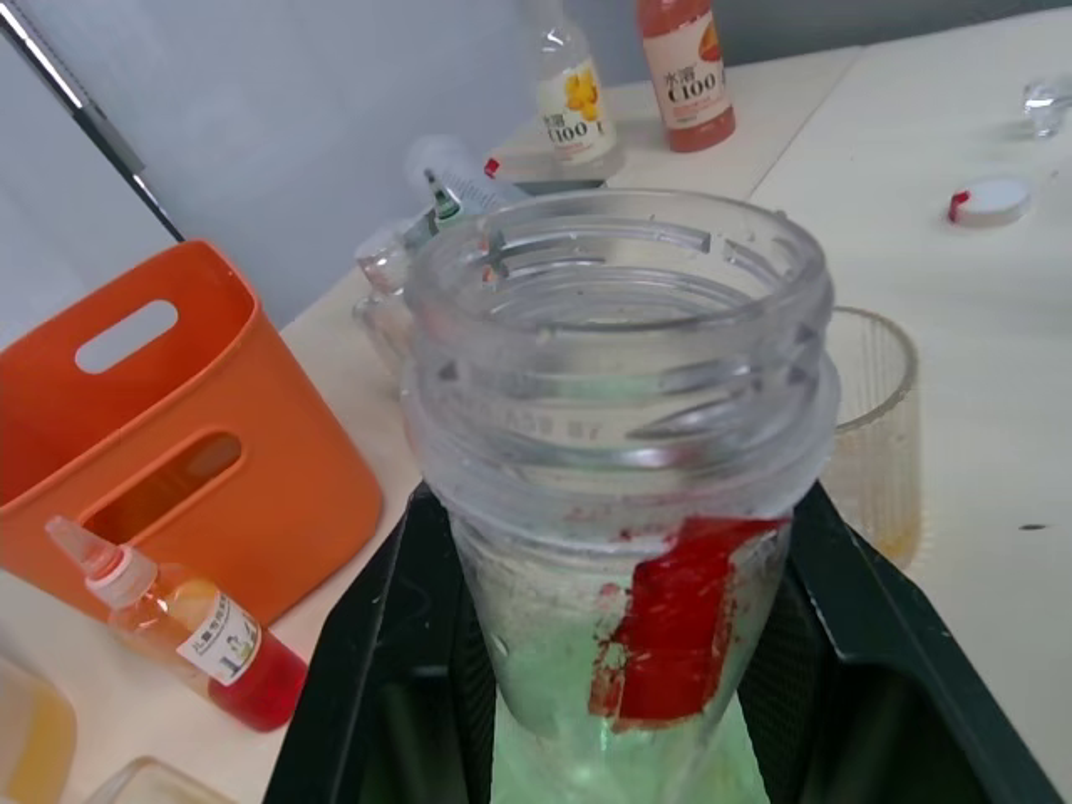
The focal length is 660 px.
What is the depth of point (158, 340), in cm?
47.4
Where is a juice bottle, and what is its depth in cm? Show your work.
Location: (682, 49)
Edge pixels: (651, 79), (723, 62)
Size in pixels = √((723 - 651)² + (79 - 62)²) = 74 px
Physical size ≈ 6.3 cm
Distance from the camera = focal length × physical size / size in pixels = 660 × 6.3 / 74 = 56.2 cm
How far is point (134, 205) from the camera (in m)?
0.601
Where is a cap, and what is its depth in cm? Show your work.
Location: (118, 570)
Edge pixels: (46, 527), (143, 592)
Size in pixels = √((143 - 46)² + (592 - 527)²) = 117 px
Physical size ≈ 4.5 cm
Distance from the camera = focal length × physical size / size in pixels = 660 × 4.5 / 117 = 25.4 cm
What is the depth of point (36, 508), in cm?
27.5
